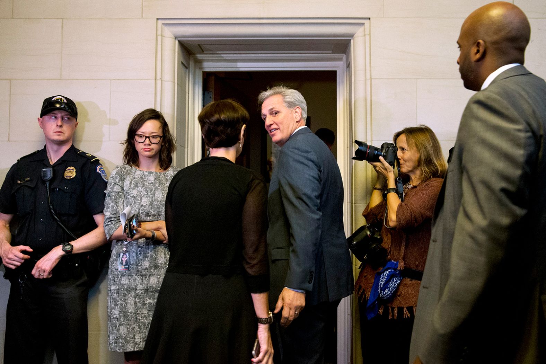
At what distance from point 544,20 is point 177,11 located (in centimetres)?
237

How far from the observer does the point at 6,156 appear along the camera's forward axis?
2.41 m

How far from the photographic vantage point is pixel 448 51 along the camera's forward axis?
94.2 inches

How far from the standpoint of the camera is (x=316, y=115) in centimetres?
442

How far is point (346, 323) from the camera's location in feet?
8.46

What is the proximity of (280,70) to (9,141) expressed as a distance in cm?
192

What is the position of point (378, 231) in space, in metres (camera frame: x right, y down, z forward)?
(0.55, 0.26, 1.92)

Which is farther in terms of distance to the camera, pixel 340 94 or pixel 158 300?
pixel 340 94

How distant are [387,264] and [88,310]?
1.83 meters

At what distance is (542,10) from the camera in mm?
2389

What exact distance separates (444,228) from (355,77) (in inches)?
65.8

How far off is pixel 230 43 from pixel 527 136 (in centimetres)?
214

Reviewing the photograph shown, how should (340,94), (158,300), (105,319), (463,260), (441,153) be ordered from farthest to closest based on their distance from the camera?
(340,94), (105,319), (441,153), (158,300), (463,260)

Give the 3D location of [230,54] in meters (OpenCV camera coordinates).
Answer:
(-0.31, -0.95, 2.76)

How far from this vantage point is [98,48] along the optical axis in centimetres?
243

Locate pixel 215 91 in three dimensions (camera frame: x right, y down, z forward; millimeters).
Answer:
(-451, -713, 2916)

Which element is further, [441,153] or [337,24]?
[337,24]

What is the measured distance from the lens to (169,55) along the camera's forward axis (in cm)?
245

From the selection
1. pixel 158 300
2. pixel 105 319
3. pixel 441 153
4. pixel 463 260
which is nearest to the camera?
pixel 463 260

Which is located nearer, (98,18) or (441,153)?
(441,153)

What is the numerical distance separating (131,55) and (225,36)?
0.63 metres

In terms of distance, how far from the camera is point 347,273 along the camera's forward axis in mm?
1628

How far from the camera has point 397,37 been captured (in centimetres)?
240
